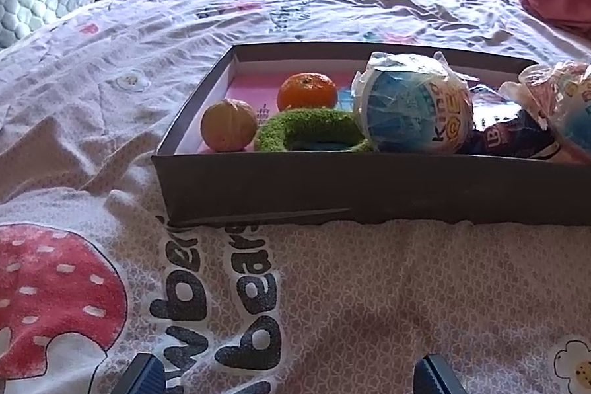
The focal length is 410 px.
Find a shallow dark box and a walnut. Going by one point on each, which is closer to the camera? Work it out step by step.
Shallow dark box: at (405, 194), depth: about 17.9 cm
Walnut: at (227, 125), depth: about 21.5 cm
Comparison: 17.9 < 21.5
Answer: shallow dark box
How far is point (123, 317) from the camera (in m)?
0.143
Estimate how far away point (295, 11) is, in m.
0.534
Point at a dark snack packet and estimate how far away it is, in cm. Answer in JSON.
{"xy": [510, 132], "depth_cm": 19.1}
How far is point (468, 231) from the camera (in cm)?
17.8
